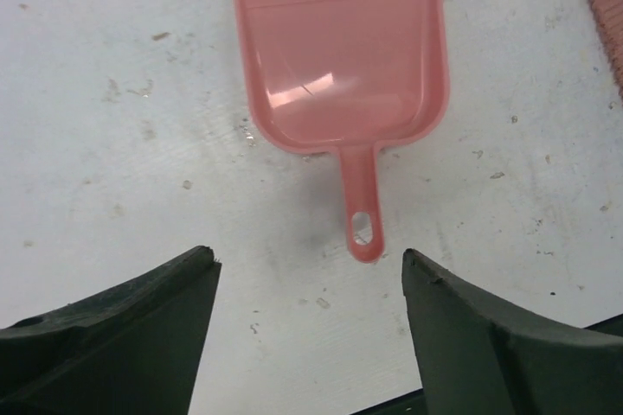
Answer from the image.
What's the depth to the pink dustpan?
About 11.0 inches.

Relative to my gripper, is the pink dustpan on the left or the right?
Right.

